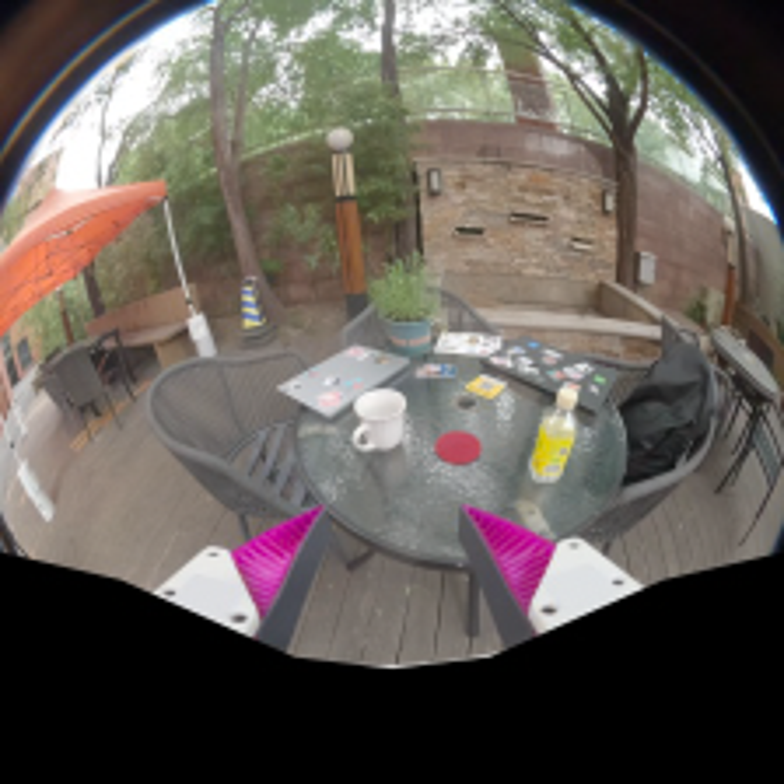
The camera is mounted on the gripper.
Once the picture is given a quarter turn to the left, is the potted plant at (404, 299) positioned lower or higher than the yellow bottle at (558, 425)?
Lower.
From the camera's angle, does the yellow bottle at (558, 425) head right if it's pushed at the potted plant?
No.
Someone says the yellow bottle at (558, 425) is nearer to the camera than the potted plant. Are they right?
Yes.
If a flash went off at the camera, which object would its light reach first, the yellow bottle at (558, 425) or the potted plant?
The yellow bottle.
